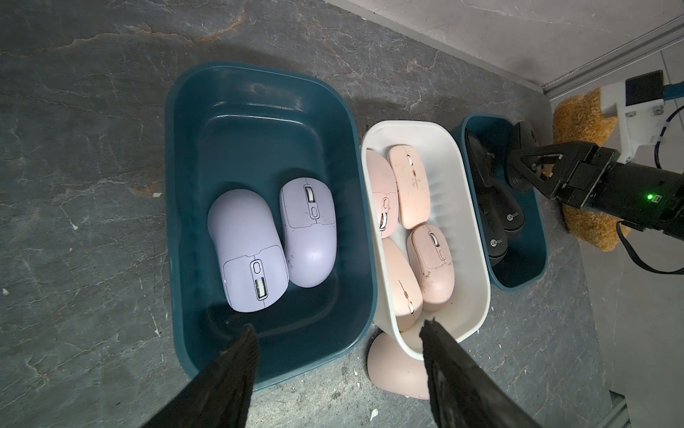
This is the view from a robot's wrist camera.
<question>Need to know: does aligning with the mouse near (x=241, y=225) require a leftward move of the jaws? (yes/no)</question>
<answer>Yes</answer>
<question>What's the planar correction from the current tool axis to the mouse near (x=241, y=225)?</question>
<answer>Left 3.6 in, down 1.0 in</answer>
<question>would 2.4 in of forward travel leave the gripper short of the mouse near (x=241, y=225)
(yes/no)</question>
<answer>Yes</answer>
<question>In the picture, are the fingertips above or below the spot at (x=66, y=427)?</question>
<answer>Above</answer>
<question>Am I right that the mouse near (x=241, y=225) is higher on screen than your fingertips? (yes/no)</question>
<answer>Yes</answer>
